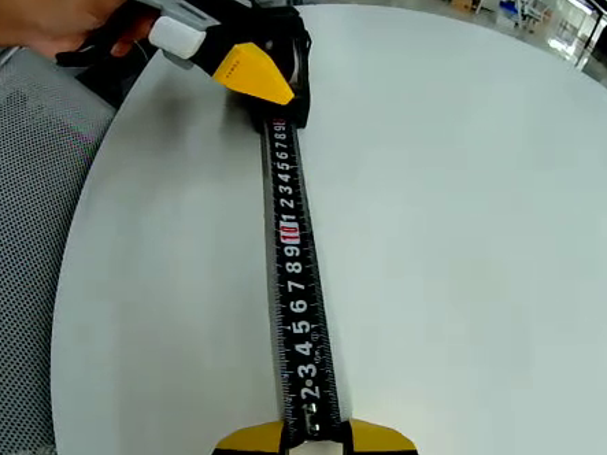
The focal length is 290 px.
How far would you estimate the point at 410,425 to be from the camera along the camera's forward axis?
0.107 m

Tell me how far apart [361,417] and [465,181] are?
0.527 ft

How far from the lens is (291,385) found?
0.104 m

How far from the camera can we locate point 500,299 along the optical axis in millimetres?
134

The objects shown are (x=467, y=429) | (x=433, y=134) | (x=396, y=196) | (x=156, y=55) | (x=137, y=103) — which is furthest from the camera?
(x=156, y=55)

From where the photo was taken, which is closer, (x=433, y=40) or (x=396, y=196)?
(x=396, y=196)

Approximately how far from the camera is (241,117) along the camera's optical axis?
0.705ft

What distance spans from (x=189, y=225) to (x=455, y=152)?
0.618 ft

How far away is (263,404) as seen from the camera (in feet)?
0.382

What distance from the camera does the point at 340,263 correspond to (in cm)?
15.0

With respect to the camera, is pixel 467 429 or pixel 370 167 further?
pixel 370 167

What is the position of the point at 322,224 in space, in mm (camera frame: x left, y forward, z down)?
(-11, 162, -2)

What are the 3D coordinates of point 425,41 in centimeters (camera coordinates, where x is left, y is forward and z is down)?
(-14.3, 28.5, -23.9)

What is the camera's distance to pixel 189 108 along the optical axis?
0.230 metres

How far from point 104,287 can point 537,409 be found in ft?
0.902

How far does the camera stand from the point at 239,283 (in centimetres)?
14.8

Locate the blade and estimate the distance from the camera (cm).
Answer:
(292, 272), 13.4 cm

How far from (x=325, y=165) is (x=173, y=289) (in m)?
0.119
